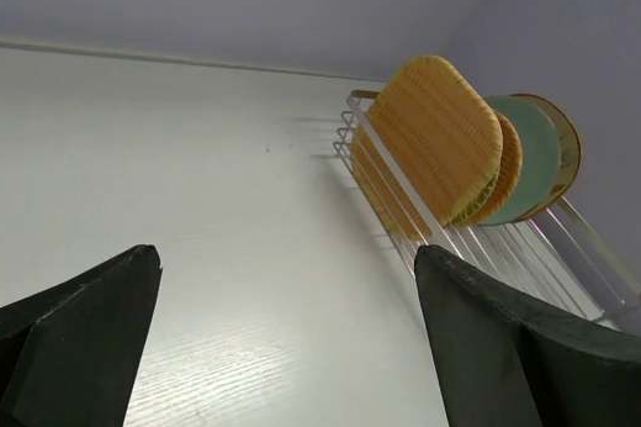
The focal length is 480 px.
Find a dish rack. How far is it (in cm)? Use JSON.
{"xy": [551, 256], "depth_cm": 82.0}
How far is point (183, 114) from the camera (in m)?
0.660
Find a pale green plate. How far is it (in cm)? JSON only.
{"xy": [538, 132], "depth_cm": 64.9}
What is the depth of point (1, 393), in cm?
7.4
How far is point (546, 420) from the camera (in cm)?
7.2
